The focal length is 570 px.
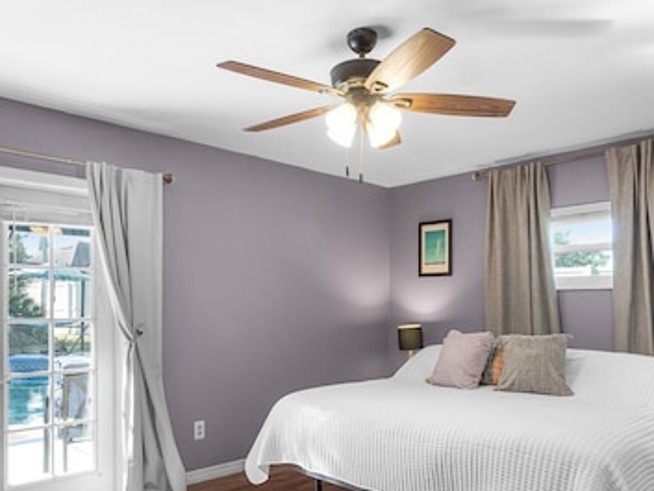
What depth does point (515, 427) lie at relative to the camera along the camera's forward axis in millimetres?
2417

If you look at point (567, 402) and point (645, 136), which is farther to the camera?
point (645, 136)

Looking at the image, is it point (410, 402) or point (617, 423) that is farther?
point (410, 402)

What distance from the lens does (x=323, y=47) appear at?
8.71ft

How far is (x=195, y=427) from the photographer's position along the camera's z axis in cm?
392

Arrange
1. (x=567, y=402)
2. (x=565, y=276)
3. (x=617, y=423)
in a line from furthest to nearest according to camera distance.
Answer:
(x=565, y=276) → (x=567, y=402) → (x=617, y=423)

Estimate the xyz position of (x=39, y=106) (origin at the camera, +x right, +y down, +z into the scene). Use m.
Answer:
(-1.66, -0.79, 3.41)

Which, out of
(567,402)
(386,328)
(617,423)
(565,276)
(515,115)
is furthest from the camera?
(386,328)

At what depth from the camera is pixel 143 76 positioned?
3024 millimetres

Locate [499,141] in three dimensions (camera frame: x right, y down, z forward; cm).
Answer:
(123, -73, 411)

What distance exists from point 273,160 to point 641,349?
300 centimetres

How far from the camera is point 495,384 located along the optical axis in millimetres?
3592

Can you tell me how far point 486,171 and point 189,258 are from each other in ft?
8.28

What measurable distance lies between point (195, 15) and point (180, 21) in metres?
0.09

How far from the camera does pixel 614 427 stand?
2392mm

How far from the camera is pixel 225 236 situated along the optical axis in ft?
13.9

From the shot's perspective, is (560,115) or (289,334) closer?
(560,115)

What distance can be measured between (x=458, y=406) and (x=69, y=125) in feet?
9.20

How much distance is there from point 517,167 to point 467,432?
8.58 feet

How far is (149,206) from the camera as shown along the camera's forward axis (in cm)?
374

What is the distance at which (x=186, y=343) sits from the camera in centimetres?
393

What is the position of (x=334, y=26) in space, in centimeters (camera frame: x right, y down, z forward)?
(3, -90, 247)

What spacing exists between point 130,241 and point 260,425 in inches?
67.8
